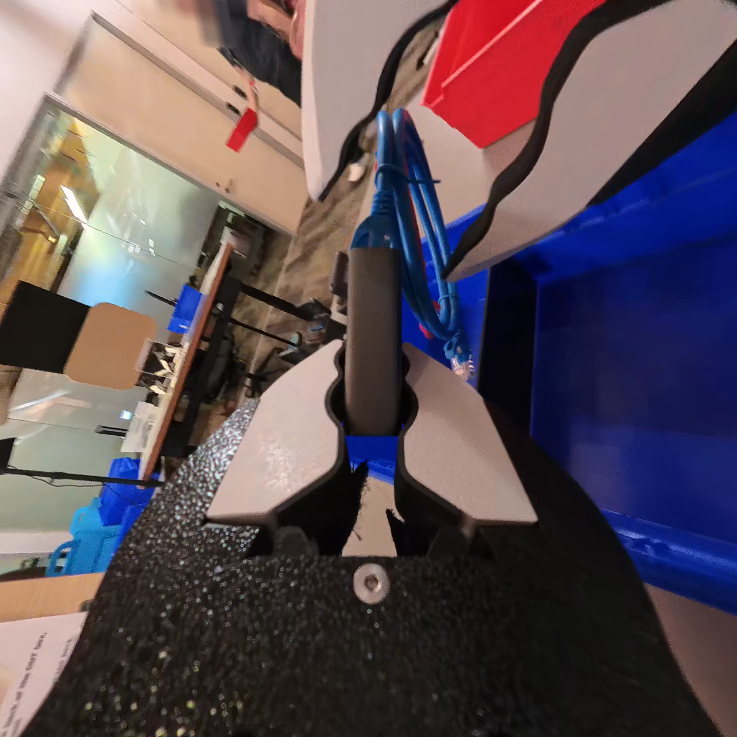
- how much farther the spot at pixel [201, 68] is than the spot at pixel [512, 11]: 3.0 m
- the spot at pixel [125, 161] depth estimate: 3.1 m
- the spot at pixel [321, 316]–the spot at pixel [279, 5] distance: 2.2 m
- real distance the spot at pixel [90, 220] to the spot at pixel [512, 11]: 4.0 m
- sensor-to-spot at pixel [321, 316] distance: 0.6 m
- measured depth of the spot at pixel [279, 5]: 1.7 m
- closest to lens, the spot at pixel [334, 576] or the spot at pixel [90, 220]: the spot at pixel [334, 576]
